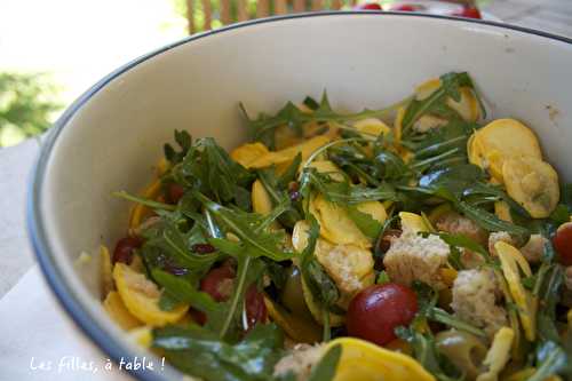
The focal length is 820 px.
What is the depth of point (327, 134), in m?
0.420
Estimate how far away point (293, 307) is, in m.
0.320
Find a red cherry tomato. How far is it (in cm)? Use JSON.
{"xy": [381, 312], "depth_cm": 29.5}
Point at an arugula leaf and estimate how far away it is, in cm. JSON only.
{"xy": [303, 118], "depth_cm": 40.4}
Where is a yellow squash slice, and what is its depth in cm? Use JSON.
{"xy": [517, 287], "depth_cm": 29.8}
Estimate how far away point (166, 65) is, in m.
0.367
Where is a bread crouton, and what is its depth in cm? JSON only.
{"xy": [478, 300], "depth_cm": 29.2}
